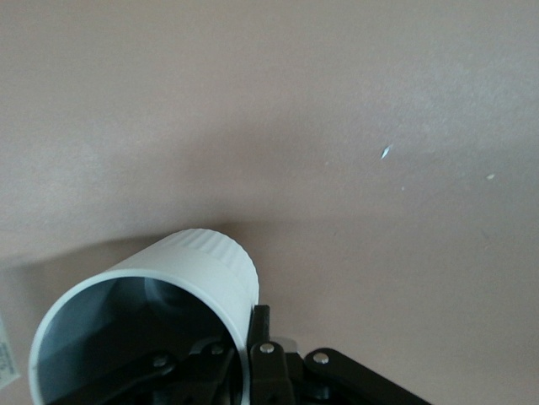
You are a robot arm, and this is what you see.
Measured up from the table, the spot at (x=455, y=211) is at 0 millimeters.
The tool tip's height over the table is 65 millimeters.
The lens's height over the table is 219 millimeters.
